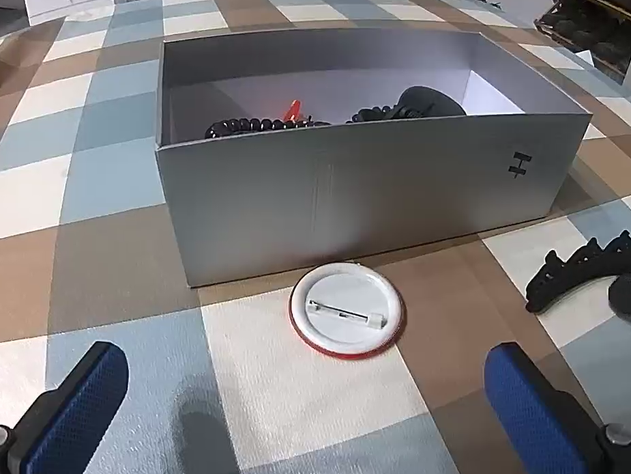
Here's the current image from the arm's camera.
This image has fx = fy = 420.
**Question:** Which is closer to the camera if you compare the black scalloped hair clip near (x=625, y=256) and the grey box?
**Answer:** The grey box.

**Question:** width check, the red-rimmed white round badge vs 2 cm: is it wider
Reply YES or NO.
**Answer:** YES.

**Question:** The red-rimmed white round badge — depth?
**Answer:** Roughly 15.5 cm.

